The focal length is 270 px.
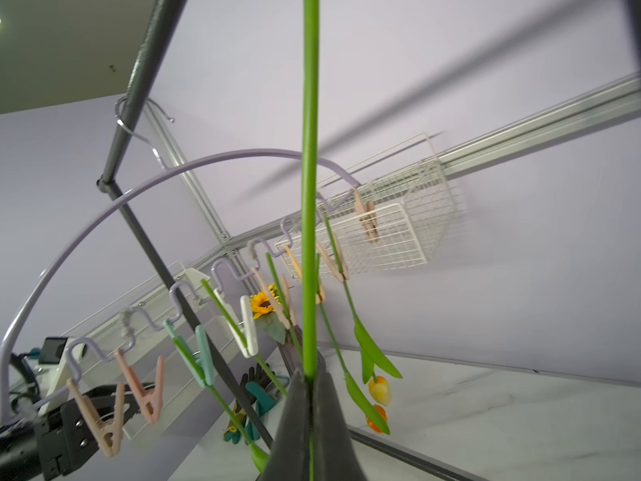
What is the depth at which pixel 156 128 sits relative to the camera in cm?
82.9

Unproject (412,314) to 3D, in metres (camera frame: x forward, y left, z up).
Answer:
(0.621, -0.206, -0.154)

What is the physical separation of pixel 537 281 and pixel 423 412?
0.297 meters

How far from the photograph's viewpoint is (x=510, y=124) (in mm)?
365

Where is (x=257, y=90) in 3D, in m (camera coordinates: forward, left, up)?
(0.570, 0.138, 0.303)

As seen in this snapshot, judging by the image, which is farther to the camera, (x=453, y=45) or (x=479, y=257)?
(x=479, y=257)

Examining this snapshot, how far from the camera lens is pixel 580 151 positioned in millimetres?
345

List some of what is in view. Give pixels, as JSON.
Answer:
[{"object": "clothes hanger", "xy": [220, 159]}]

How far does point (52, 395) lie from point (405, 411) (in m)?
0.559

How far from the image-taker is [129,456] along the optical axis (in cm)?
68.3

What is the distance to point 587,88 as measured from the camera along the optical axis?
31.5cm

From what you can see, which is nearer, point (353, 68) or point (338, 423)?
point (338, 423)

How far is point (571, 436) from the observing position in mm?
400

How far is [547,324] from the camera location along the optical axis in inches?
18.40

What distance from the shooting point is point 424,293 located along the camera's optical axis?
57.8 centimetres

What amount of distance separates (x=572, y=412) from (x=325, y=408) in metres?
0.544

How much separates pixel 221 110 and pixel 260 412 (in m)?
0.739

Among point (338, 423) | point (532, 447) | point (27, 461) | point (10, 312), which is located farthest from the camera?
point (10, 312)
